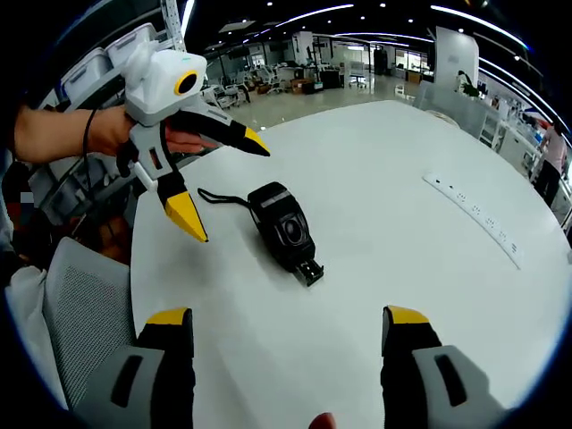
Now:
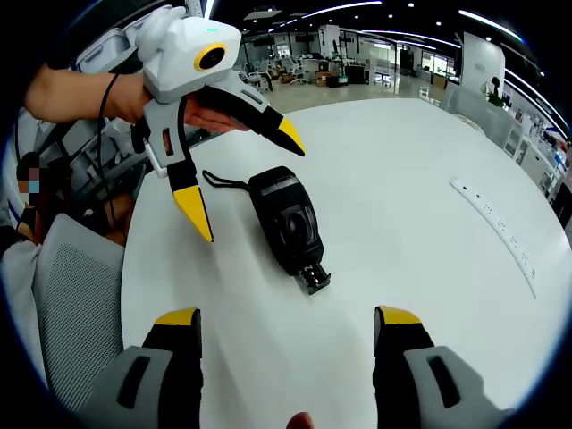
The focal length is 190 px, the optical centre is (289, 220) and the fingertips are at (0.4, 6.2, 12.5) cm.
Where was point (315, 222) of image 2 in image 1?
[306, 226]
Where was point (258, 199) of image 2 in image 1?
[259, 211]
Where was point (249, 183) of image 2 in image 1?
[248, 199]
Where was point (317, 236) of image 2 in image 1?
[309, 237]
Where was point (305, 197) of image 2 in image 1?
[296, 206]
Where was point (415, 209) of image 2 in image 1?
[392, 206]
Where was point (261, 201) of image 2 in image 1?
[261, 212]
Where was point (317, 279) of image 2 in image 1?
[313, 272]
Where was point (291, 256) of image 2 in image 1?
[288, 256]
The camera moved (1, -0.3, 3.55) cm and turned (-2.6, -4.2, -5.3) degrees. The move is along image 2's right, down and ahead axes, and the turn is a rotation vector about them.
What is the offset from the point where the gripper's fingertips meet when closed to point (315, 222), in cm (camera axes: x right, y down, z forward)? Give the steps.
In image 1: (306, 226)
Lens distortion: small
Corrected for the turn = (306, 226) rotated by (2.6, 4.2, 5.3) degrees = (320, 220)
Parallax in x = 320 - 315 = 5 px, too small to triangulate
Estimated depth: about 15.8 cm
Right of the camera = (x - centre x) * depth / focal length = (315 - 289) * 15.8 / 190 = 2.2 cm
Down from the camera = (y - centre y) * depth / focal length = (222 - 220) * 15.8 / 190 = 0.2 cm
Offset = (right, down, depth) - fingertips = (2.2, 0.2, 15.8) - (0.4, 6.2, 12.5) = (1.8, -6.0, 3.3) cm
Between the fingers? no
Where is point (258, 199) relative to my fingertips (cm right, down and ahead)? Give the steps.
In image 1: (259, 211)
Lens distortion: small
Corrected for the turn = (259, 211) rotated by (2.6, 4.2, 5.3) degrees = (274, 200)
Parallax in x = 274 - 258 = 16 px
Pixels from centre = 274 - 289 = -15 px
Depth = (focal length * move right - pixels from centre * move ahead) / parallax = (190 * 1 - (-15) * 3.55) / 16 = (190 - (-53.25)) / 16 = 243.25 / 16 = 15.2 cm
Right of the camera = (x - centre x) * depth / focal length = (258 - 289) * 15.2 / 190 = -2.5 cm
Down from the camera = (y - centre y) * depth / focal length = (199 - 220) * 15.2 / 190 = -1.7 cm
Offset = (right, down, depth) - fingertips = (-2.5, -1.7, 15.2) - (0.4, 6.2, 12.5) = (-2.9, -7.9, 2.7) cm
Between the fingers? no
